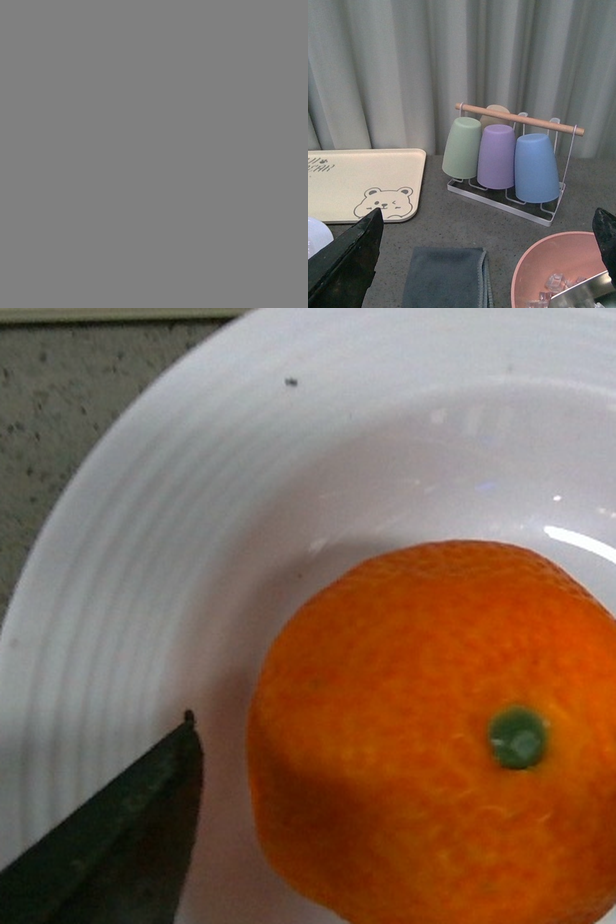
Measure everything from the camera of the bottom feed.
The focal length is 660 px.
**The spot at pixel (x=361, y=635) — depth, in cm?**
about 9.5 cm

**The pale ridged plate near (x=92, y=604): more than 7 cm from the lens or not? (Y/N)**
Y

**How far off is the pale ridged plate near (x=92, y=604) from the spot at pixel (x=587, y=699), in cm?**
about 8.6 cm

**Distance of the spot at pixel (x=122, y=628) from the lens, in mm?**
about 124 mm

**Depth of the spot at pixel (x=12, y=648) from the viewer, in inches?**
about 4.7 in

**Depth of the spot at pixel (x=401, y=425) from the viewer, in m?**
about 0.142 m

